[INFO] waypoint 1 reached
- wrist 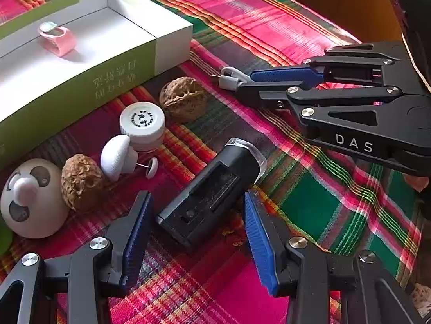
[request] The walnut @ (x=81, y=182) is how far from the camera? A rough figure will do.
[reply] Approximately 10 cm.
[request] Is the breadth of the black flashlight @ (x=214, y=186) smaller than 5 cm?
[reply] yes
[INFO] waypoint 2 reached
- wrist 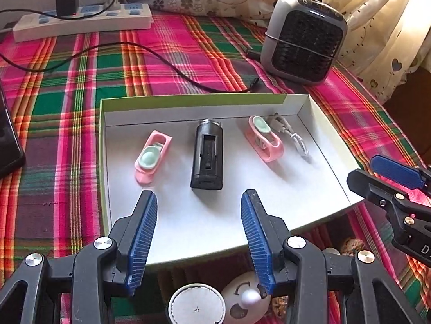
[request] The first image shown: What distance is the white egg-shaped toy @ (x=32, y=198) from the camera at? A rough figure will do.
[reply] The camera is 10 cm from the white egg-shaped toy @ (x=32, y=198).
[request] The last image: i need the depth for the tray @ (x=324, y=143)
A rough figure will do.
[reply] Close to 26 cm.
